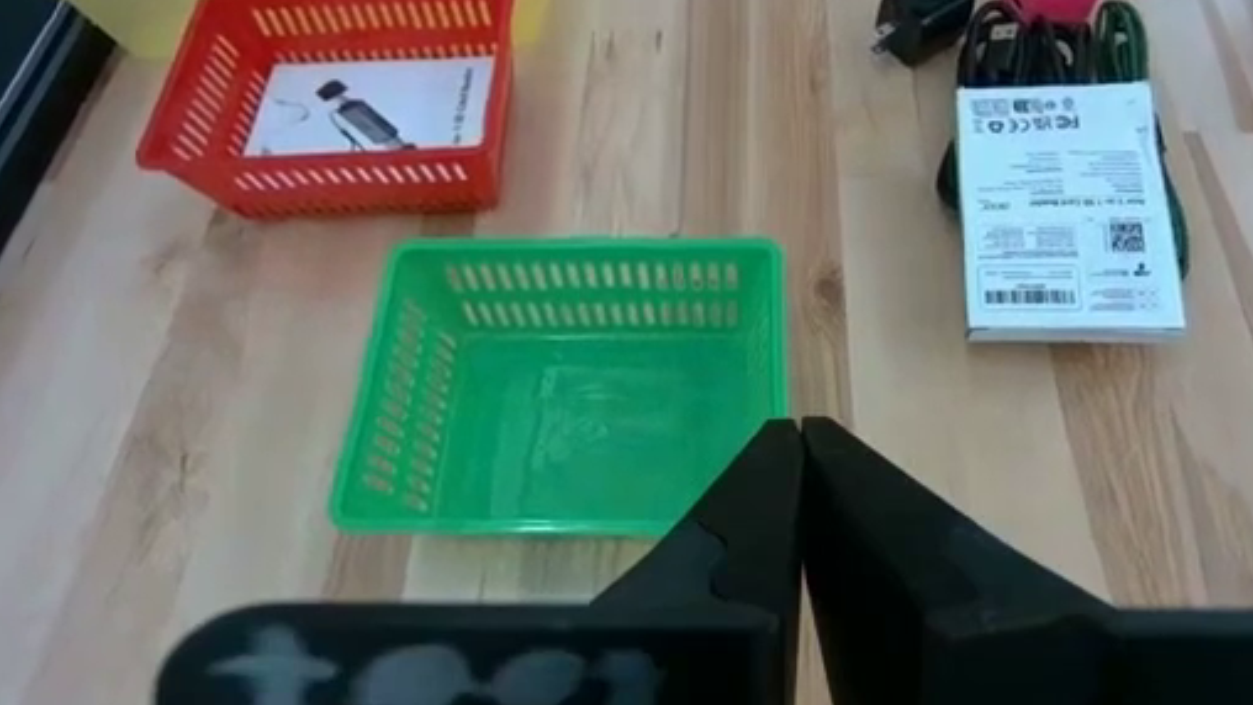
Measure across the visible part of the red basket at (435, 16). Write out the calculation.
Physical size ≈ 15.1 cm
Opposite edges: (159, 104), (509, 91)
Size in the image = √((509 - 159)² + (104 - 91)²) = 350 px
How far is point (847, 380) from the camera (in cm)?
34.3
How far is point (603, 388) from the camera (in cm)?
34.0
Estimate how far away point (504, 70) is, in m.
0.353
